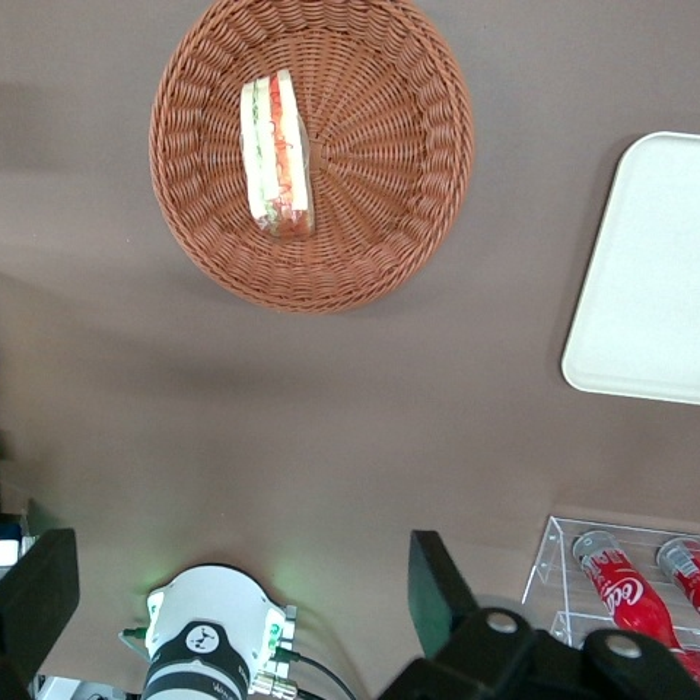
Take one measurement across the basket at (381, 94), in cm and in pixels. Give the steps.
Physical span ≈ 29.0 cm
Opposite edges: (150, 156), (471, 156)
Span in pixels = 471 - 150 = 321 px
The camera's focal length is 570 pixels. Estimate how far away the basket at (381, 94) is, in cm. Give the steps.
Depth = focal length * physical span / span in pixels = 570 * 29.0 / 321 = 51.5 cm
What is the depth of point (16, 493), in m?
0.738
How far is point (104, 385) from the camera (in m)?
0.670
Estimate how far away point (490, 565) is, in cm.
71.9
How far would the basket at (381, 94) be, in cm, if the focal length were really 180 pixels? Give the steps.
Depth = focal length * physical span / span in pixels = 180 * 29.0 / 321 = 16.3 cm
